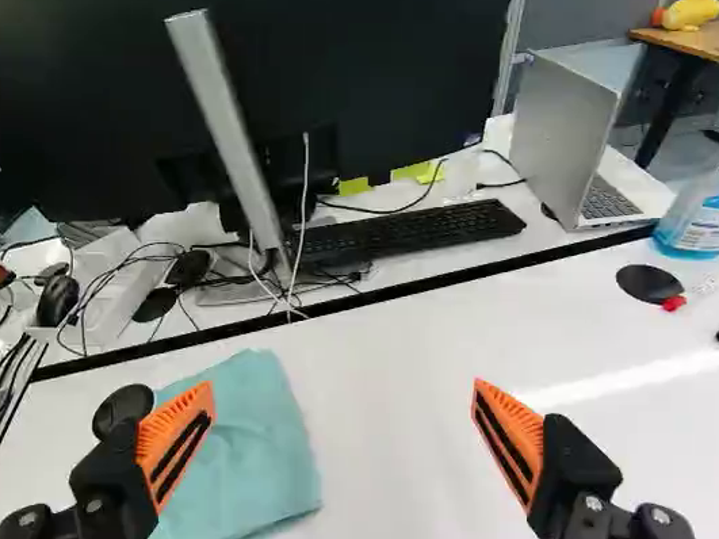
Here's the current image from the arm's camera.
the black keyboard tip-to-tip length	40.2cm
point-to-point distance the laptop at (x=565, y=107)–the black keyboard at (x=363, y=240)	40.1cm
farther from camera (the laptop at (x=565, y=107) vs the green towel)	the laptop
